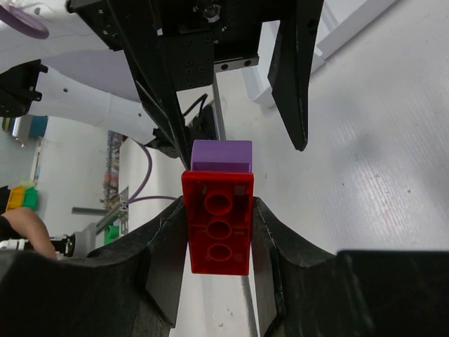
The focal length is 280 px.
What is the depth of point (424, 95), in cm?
31.4
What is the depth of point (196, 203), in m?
0.135
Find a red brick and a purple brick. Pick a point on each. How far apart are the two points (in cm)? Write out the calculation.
Red brick: pixel (219, 235), depth ~ 13.8 cm
Purple brick: pixel (222, 154), depth ~ 14.3 cm
Difference across the image ~ 4.1 cm
Depth difference = 14.3 - 13.8 = 0.5 cm
Straight-line distance = sqrt(difference across the image**2 + depth difference**2) = sqrt(4.1**2 + 0.5**2) = 4.1 cm
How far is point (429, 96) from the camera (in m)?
0.310
